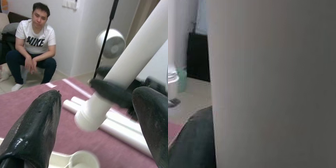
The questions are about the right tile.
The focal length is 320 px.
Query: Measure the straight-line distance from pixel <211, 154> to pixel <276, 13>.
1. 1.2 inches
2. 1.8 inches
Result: 1.
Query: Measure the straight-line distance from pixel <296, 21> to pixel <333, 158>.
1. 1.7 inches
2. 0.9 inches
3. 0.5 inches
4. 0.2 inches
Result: 2.
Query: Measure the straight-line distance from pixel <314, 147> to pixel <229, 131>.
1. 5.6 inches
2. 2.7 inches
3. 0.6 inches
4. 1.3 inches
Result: 3.
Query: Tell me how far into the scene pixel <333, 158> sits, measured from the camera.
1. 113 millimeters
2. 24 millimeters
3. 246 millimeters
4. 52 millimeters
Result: 4.
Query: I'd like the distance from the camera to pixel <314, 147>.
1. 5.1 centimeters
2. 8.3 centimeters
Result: 1.
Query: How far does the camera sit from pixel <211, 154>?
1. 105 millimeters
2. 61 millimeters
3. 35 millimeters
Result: 2.
